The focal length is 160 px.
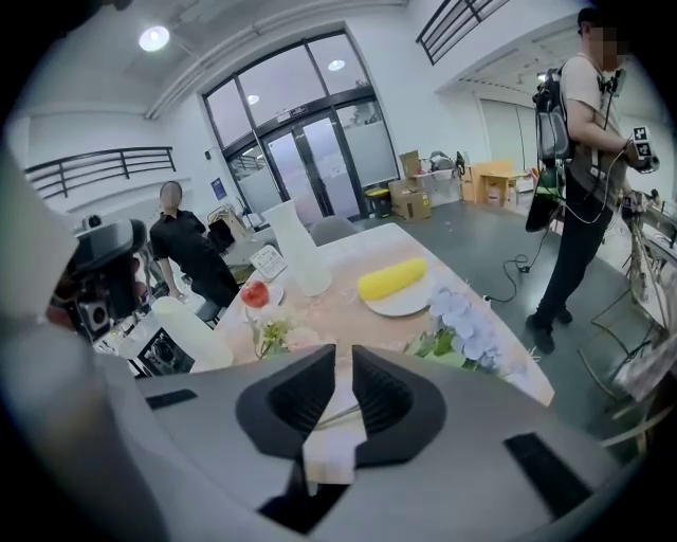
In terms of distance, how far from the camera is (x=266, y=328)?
0.22 metres

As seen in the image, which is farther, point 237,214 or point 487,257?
point 237,214

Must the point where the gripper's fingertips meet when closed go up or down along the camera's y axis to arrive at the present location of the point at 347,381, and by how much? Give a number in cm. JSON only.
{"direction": "down", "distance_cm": 12.2}

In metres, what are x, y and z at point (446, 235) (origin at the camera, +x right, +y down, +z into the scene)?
(1.482, -0.403, 1.948)

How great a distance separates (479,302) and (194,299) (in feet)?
10.74

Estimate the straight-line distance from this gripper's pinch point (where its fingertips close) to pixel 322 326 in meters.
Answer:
0.23

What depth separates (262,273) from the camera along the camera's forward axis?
1.852ft

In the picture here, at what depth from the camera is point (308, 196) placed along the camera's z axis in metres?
3.39

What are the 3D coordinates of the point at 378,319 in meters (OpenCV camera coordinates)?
(0.072, 0.103, 0.288)

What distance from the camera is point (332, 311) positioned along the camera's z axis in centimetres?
34.5

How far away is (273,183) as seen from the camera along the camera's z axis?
3.21 m

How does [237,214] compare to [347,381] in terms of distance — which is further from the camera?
[237,214]

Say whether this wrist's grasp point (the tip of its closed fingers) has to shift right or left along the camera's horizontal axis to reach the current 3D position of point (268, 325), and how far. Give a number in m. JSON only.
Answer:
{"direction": "left", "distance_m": 0.100}

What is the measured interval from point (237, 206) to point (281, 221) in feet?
11.29

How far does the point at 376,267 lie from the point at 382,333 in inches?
8.36

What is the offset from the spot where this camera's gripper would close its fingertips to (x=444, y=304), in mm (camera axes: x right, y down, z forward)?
(131, -6, 59)

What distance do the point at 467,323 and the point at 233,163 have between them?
178.47 inches

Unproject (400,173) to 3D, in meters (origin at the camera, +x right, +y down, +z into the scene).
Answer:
(1.305, -1.975, 3.043)

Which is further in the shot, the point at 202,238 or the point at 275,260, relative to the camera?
the point at 202,238

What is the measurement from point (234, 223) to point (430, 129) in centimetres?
451.8

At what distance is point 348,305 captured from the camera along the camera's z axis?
34.6cm

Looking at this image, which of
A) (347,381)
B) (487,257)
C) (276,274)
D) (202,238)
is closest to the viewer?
(347,381)

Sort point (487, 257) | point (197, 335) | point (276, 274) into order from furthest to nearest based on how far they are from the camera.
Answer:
point (487, 257) > point (276, 274) > point (197, 335)

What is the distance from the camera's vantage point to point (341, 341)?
272 mm

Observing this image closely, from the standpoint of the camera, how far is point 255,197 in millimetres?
3355

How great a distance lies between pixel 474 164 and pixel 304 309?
4.18 metres

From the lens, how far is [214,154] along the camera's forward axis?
98.95 inches
